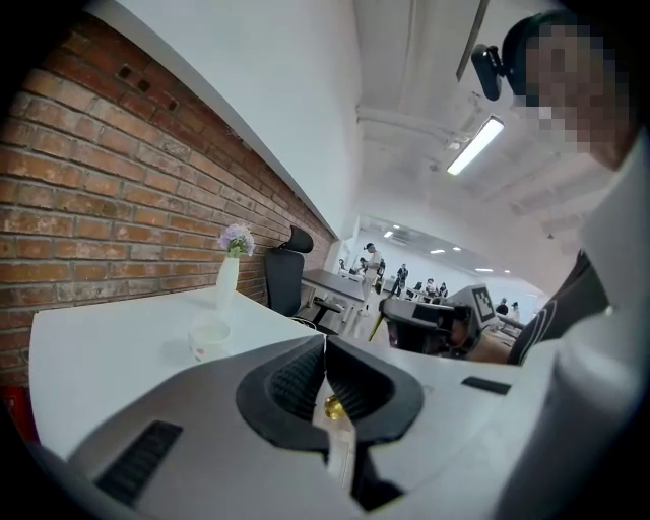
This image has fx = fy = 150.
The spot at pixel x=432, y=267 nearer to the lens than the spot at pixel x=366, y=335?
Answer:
no
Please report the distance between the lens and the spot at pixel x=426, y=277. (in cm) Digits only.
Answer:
422
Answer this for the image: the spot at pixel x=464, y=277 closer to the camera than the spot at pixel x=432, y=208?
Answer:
no
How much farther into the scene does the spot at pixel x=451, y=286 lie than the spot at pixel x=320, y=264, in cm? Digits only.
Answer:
121
